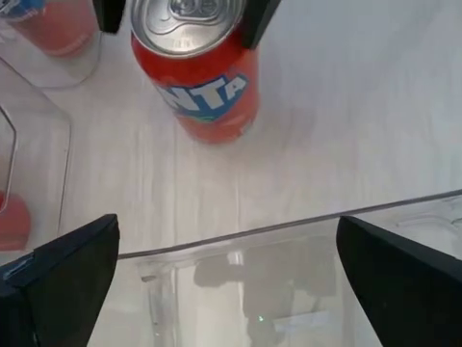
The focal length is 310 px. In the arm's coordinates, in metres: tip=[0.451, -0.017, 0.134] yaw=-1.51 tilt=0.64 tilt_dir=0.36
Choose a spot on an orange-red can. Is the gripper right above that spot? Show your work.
Orange-red can: at (197, 71)
Where the gripper would land: (242, 245)
Error right in the image: about -0.010 m
Error up in the image: about 0.073 m
Image right, in the arm's axes = (cos(yaw), sin(yaw)) = (cos(-1.51), sin(-1.51)) = (0.061, -0.998)
Image up, in the arm's axes = (-sin(yaw), cos(yaw)) = (0.998, 0.061)
Move = error right * image right + error up * image up = -0.010 * (0.061, -0.998) + 0.073 * (0.998, 0.061) = (0.072, 0.014) m
Target = tip + move = (0.451, -0.017) + (0.072, 0.014) = (0.523, -0.003) m
Length of the move = sqrt(0.072^2 + 0.014^2) = 0.073 m
Lined up (within 0.02 m)? 0.073 >= 0.02, so no
